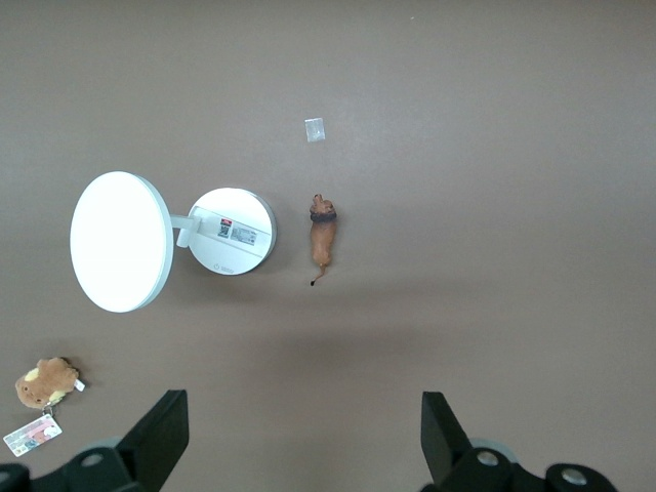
Input: Estimate depth: the lion statue seen at <323, 232>. Use cm. Tell me briefly.
Output: The lion statue seen at <323, 232> has a depth from the camera of 50.8 centimeters.
Input: Compute the depth of the point at <380, 344> in camera coordinates. Use cm. Tell me briefly.
Output: The point at <380, 344> lies at roughly 57.9 centimeters from the camera.
Input: the depth at the point at <395, 297> in cm? Tell me briefly.
Output: The camera is separated from the point at <395, 297> by 57.0 centimeters.
Input: camera to the point at <305, 236> distance pls
Use cm. Tell me briefly.
Output: Looking through the camera, the point at <305, 236> is about 56.6 centimeters away.
Input: How much distance lies between the point at <395, 297> and the lion statue seen at <323, 232>, point to point in cm? Tell me briefly.
Output: Straight-line distance, the point at <395, 297> to the lion statue seen at <323, 232>: 15.0 centimeters.
